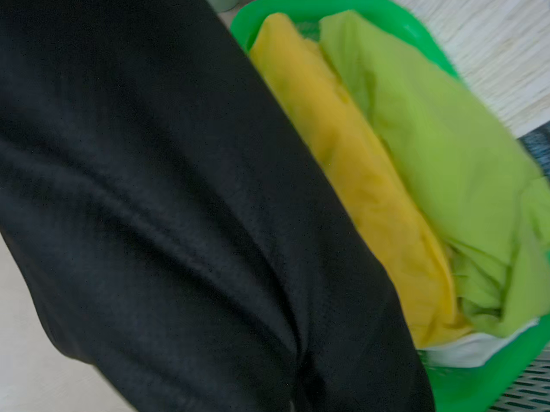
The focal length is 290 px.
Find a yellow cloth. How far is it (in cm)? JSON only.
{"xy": [333, 128], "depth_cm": 23.4}
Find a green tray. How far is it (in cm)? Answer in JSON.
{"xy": [466, 388], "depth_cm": 22.3}
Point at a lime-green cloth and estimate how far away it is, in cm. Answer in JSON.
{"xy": [489, 204], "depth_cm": 23.6}
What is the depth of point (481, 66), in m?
0.327
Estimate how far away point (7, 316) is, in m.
0.226
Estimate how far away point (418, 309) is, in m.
0.227
